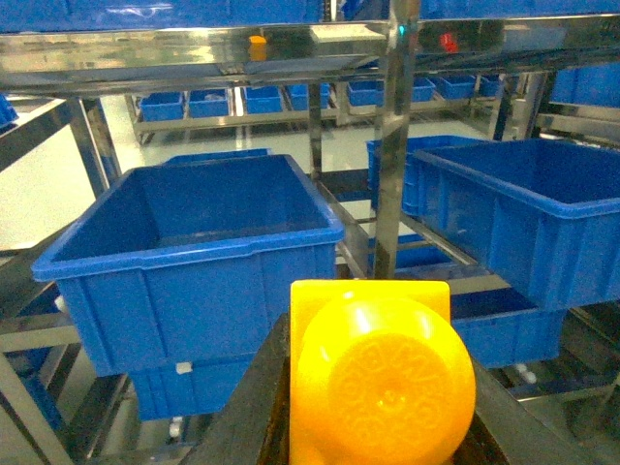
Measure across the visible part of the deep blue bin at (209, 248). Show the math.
Actual span ≈ 40.8 cm
Endpoints: (81, 338), (308, 180)
Apparent span = sqrt((308 - 81)^2 + (338 - 180)^2) = 277 px
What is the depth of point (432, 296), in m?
0.079
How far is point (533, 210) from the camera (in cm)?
56.4
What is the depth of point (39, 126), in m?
0.964
